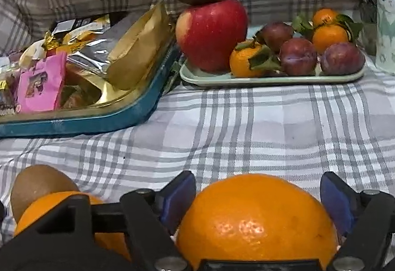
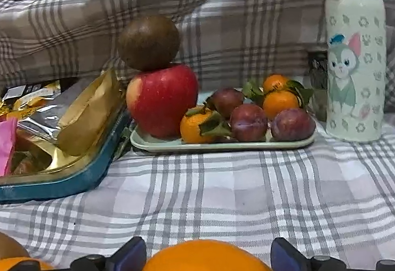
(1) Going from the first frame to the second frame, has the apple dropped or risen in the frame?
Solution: Dropped
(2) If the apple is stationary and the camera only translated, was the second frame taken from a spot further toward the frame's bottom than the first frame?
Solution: No
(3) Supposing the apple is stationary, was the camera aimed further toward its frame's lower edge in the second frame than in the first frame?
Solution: No
